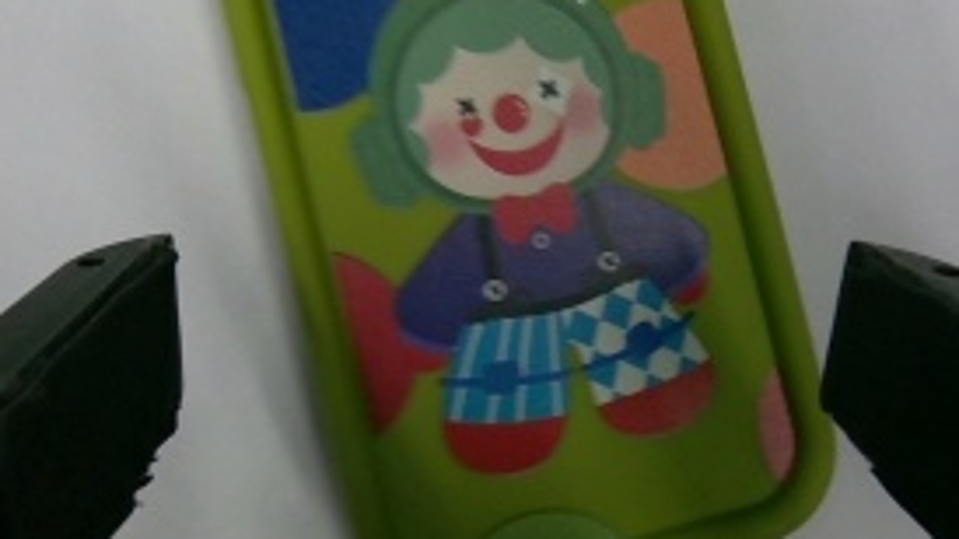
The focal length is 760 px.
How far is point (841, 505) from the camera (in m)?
0.124
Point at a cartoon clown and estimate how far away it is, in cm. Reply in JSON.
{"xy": [554, 288], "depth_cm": 11.6}
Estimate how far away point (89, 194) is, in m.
0.122
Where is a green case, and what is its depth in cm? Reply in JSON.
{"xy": [579, 432], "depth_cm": 11.5}
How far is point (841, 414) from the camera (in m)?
0.086
